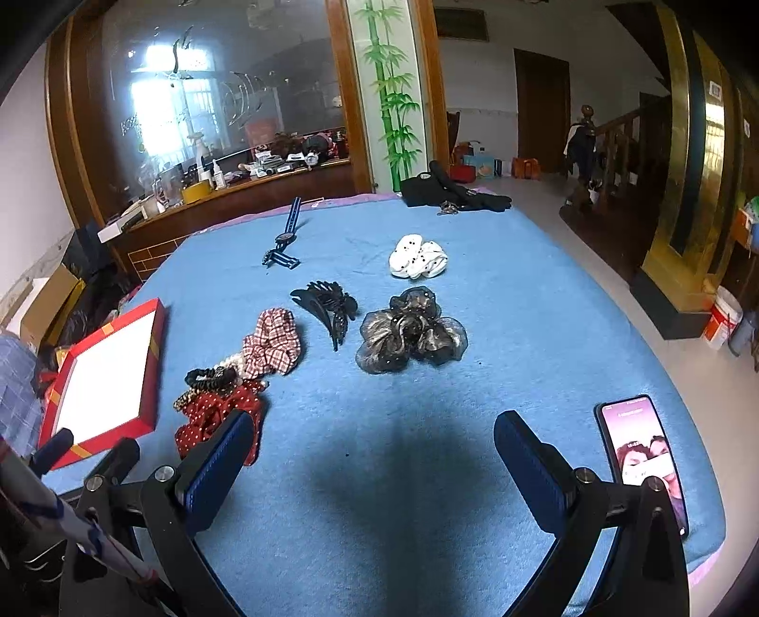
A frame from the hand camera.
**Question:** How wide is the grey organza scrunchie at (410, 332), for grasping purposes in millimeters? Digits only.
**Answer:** 70

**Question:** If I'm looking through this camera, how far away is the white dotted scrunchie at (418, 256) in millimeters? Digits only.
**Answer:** 382

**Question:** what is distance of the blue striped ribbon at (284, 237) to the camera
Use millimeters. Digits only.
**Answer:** 549

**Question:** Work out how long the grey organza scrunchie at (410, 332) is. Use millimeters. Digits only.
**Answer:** 99

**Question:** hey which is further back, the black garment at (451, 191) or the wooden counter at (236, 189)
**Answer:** wooden counter

